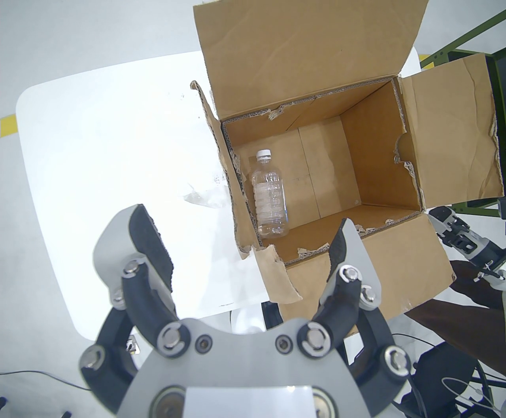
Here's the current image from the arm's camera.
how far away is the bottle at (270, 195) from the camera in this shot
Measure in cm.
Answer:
38.8 cm.
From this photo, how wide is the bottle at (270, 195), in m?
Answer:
0.061 m.
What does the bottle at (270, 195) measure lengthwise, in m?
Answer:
0.182 m.
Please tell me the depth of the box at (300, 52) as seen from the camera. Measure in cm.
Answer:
21.5 cm.
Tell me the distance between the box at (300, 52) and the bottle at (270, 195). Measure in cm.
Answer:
23.4 cm.
